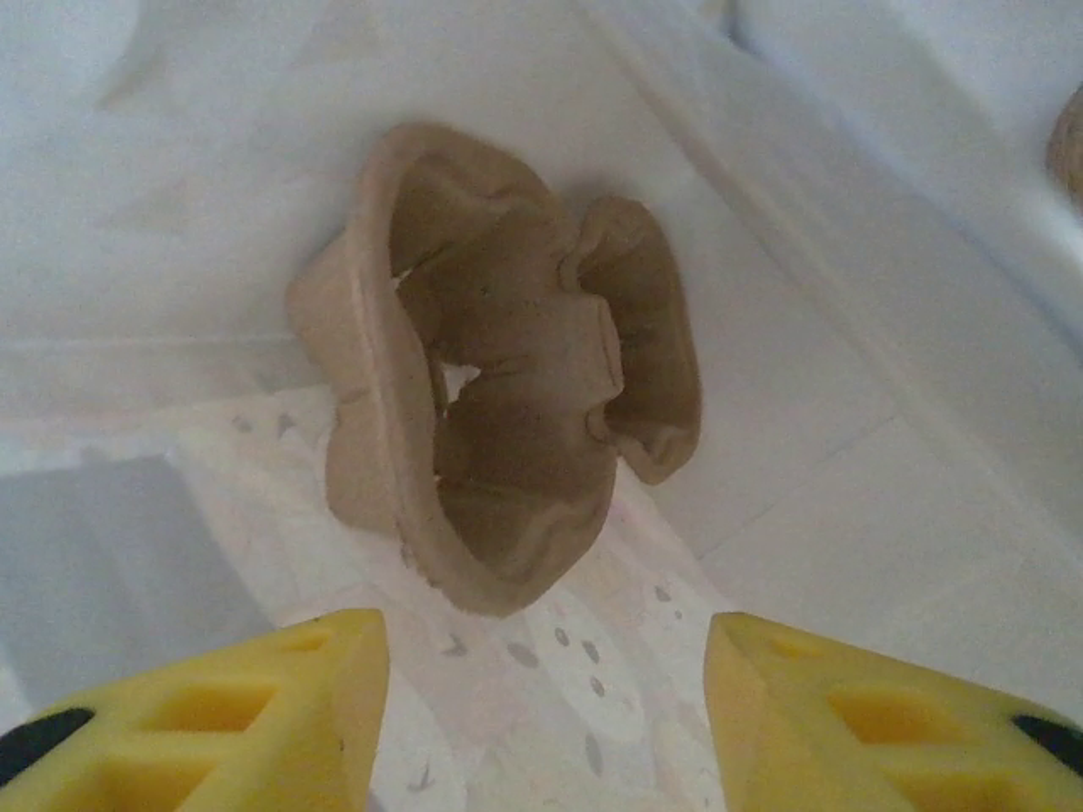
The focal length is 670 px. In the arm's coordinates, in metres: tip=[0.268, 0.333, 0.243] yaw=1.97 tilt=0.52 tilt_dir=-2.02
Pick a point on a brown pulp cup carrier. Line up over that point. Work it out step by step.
Brown pulp cup carrier: at (461, 266)
Going straight down, the gripper lands at: (720, 443)
Error right in the picture ~ -0.060 m
Error up in the picture ~ 0.066 m
Picture right, in the arm's axes = (cos(yaw), sin(yaw)) = (cos(1.97), sin(1.97)) = (-0.389, 0.921)
Picture up, in the arm's axes = (-sin(yaw), cos(yaw)) = (-0.921, -0.389)
Move = error right * picture right + error up * picture up = -0.060 * (-0.389, 0.921) + 0.066 * (-0.921, -0.389) = (-0.037, -0.081) m
Target = tip + move = (0.268, 0.333) + (-0.037, -0.081) = (0.231, 0.252) m
Distance to move = sqrt((-0.037)**2 + (-0.081)**2) = 0.089 m
Already lined up (within 0.02 m)? 0.089 >= 0.02, so no
